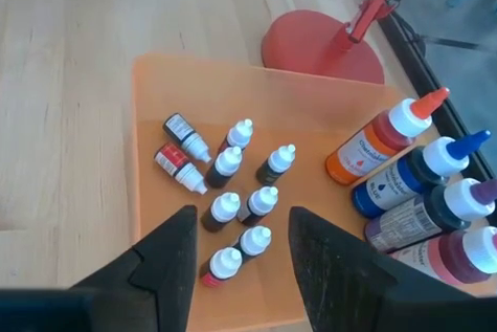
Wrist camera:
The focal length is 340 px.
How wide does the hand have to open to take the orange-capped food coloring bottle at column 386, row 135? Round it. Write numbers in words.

Three centimetres

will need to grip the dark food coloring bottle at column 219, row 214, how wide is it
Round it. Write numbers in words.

Two centimetres

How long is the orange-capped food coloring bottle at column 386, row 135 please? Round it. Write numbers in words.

Twelve centimetres

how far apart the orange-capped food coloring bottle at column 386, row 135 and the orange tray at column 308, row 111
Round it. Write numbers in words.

Seven centimetres

